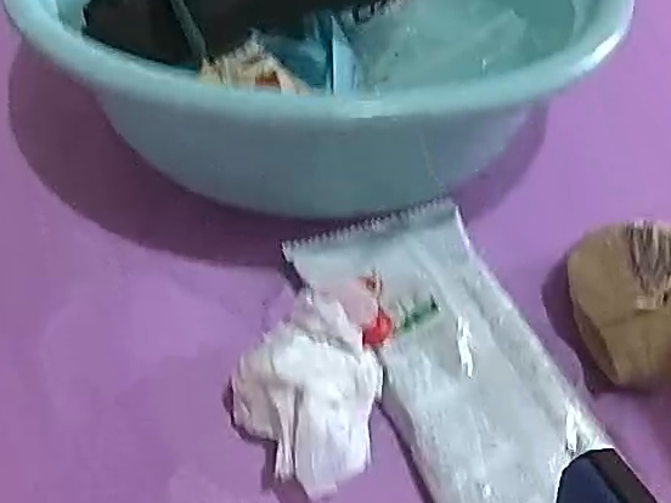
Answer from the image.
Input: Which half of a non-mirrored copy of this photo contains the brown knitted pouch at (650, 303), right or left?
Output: right
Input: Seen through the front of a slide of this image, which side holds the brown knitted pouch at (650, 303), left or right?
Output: right
